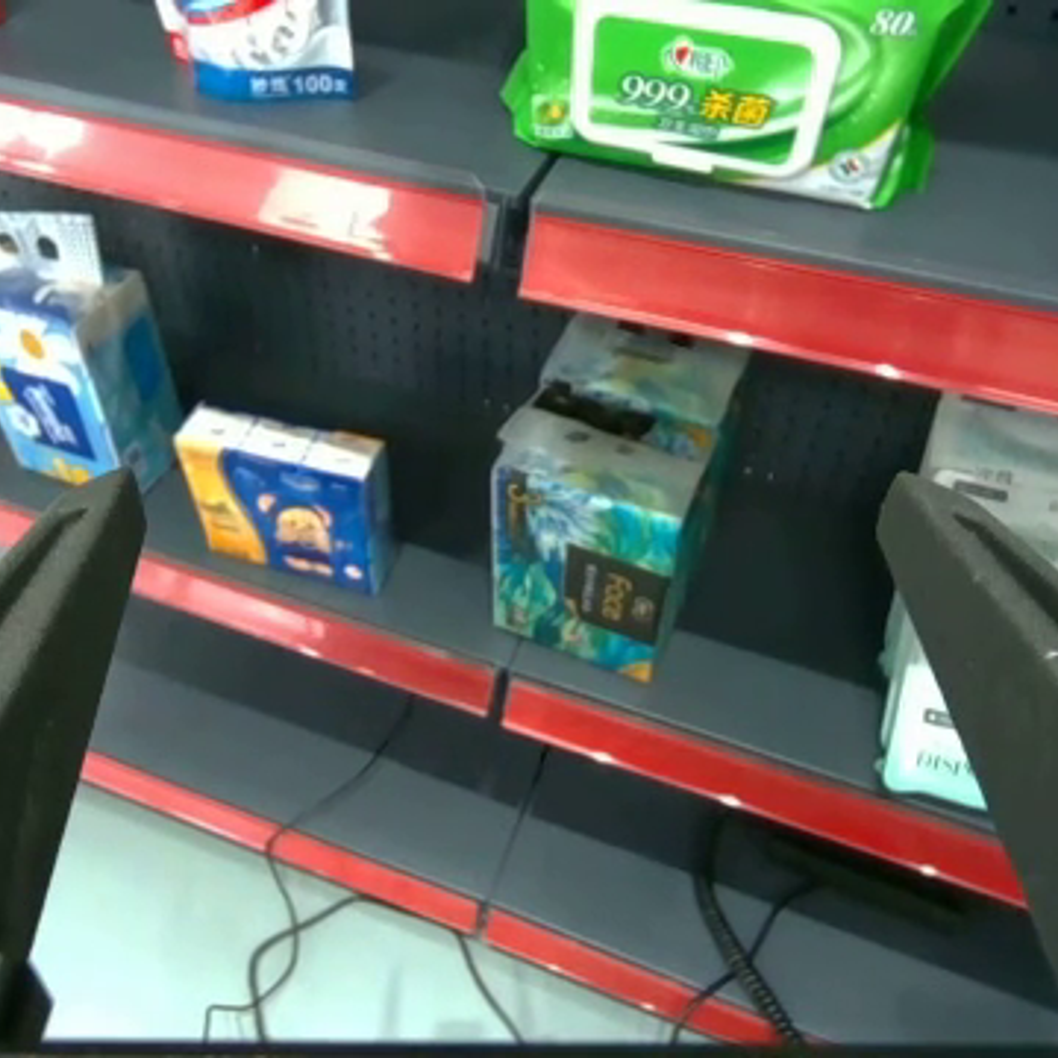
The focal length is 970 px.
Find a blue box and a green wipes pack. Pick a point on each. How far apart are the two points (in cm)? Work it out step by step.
Blue box: pixel (66, 351), depth ≈ 73.5 cm
Green wipes pack: pixel (756, 92), depth ≈ 41.9 cm
Difference across the image ≈ 43.2 cm
Depth difference = 73.5 − 41.9 = 31.6 cm
Straight-line distance = √(difference across the image² + depth difference²) = √(43.2² + 31.6²) = 53.5 cm
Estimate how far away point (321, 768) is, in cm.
103.9
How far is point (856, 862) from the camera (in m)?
0.984
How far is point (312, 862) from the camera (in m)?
1.012
